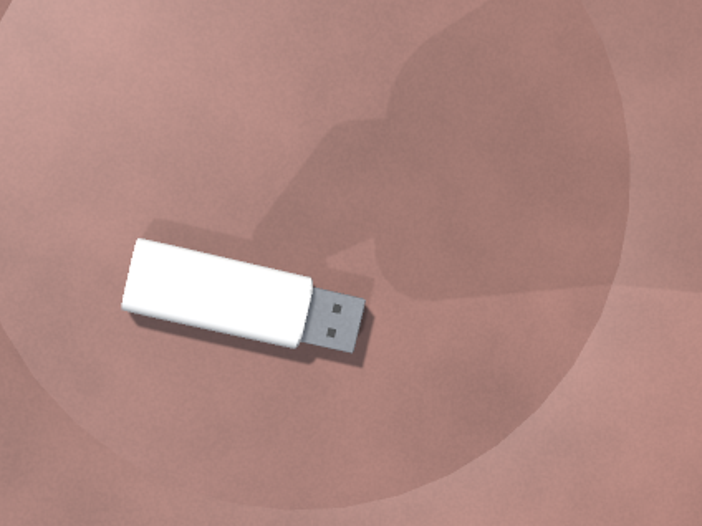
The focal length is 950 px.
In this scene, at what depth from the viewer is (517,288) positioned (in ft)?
0.710

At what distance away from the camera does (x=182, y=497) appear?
206mm

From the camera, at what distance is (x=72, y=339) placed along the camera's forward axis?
0.202m

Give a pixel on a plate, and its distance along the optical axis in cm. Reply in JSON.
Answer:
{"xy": [353, 133], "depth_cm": 21.0}

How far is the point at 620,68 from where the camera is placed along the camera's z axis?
218mm

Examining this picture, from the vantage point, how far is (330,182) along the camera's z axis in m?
0.209

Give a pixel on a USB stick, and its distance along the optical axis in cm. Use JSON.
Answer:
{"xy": [239, 298], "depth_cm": 19.7}

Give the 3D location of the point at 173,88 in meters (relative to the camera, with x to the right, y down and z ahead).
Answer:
(-0.038, -0.037, 0.204)

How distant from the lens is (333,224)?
21.0 centimetres

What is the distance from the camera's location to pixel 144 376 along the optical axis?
204 mm

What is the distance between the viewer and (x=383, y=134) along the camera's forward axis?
21.1 centimetres
